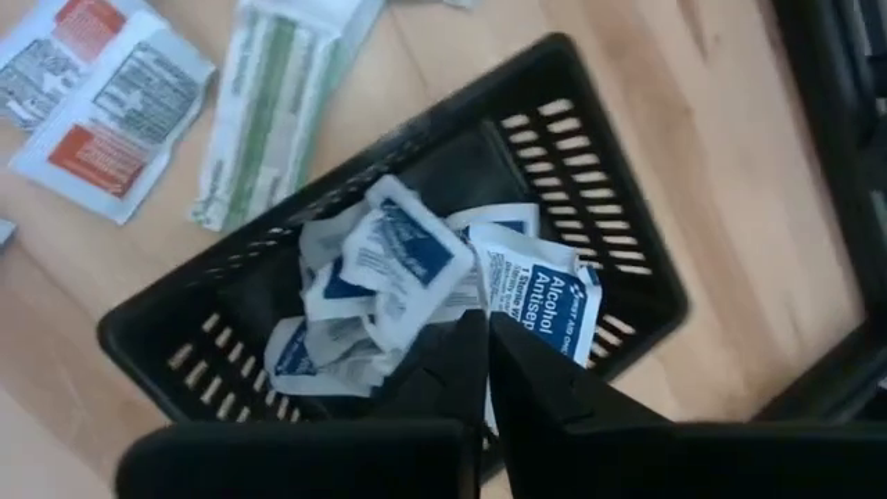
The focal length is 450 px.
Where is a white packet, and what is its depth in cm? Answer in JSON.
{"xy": [97, 153], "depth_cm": 14.7}
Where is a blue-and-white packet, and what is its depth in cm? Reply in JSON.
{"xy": [408, 257], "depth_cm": 15.2}
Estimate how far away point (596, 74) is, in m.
0.19
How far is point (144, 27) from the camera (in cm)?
14.4
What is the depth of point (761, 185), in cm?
22.3
